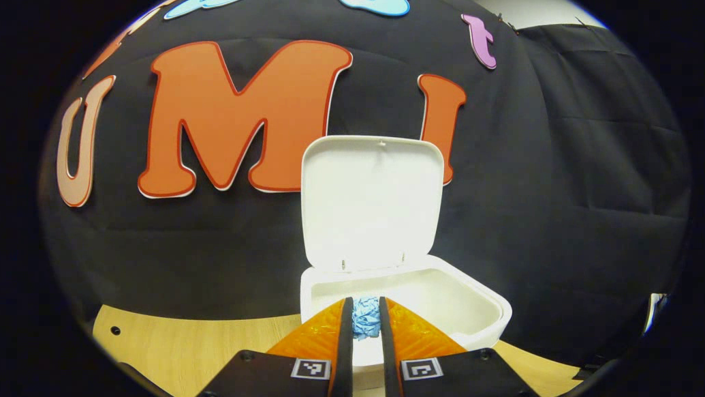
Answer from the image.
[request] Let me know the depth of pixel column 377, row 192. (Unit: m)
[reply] Looks like 0.155 m.
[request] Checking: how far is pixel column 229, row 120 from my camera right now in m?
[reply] 0.155 m or so.
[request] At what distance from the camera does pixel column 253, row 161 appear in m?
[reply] 0.179 m, roughly.
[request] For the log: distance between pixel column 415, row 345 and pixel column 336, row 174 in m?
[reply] About 0.123 m.
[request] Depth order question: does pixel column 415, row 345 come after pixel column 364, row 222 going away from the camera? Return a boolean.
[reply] False
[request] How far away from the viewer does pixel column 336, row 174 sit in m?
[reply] About 0.146 m.
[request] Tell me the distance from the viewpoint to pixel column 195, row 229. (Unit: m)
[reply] About 0.173 m.
